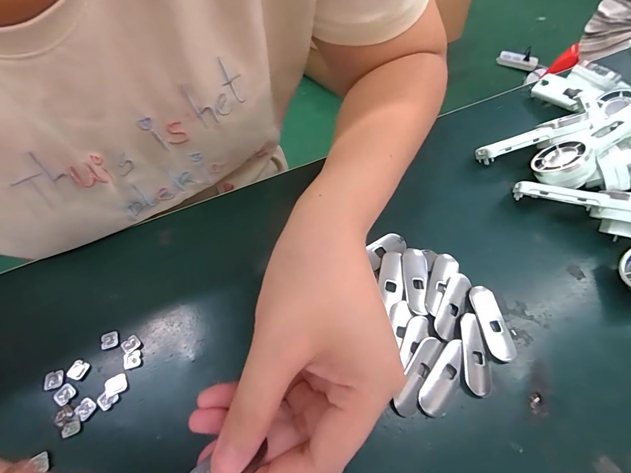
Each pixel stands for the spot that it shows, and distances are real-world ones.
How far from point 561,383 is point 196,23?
0.304 meters

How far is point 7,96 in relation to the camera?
6.05 inches

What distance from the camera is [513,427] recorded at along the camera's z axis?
19.0 centimetres

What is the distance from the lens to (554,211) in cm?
27.3

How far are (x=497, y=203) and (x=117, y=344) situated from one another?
0.313 metres

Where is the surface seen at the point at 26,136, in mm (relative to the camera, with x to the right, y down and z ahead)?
(-159, -55, 177)

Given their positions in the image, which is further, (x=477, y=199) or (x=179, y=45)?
(x=477, y=199)

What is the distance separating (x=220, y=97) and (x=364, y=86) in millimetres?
116

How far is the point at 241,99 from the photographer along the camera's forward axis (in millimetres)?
218

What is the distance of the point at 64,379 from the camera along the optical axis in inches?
7.84

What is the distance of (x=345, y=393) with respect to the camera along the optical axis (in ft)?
0.402

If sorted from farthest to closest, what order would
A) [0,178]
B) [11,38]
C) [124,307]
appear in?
1. [124,307]
2. [0,178]
3. [11,38]

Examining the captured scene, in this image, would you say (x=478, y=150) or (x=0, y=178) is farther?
(x=478, y=150)

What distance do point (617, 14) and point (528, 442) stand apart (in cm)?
91.9

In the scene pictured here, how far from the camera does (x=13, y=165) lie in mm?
179

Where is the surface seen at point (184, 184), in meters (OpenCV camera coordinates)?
(-0.102, -0.040, 0.251)

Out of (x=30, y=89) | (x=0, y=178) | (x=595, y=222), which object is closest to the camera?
(x=30, y=89)

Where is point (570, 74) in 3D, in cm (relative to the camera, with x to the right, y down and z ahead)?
(25.8, -16.4, 32.6)

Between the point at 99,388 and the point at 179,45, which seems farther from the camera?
the point at 99,388

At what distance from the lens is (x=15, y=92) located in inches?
5.97

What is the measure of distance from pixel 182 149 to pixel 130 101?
0.139 feet

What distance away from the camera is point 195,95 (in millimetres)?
199

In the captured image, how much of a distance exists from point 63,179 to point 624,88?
0.463m
